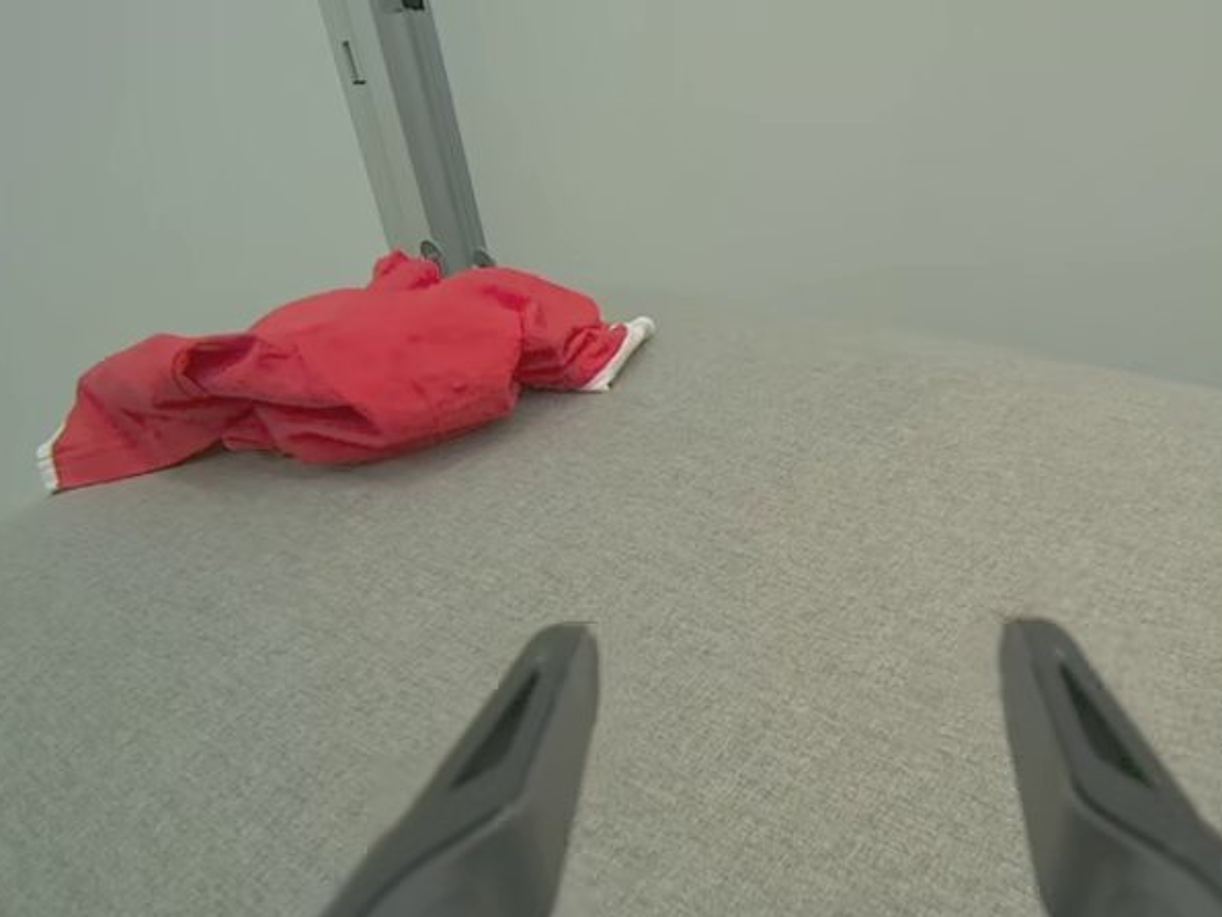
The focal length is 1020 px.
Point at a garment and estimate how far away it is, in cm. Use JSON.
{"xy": [329, 380], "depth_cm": 39.3}
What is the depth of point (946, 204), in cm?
79.2
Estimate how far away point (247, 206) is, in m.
0.859
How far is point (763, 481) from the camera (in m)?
0.392
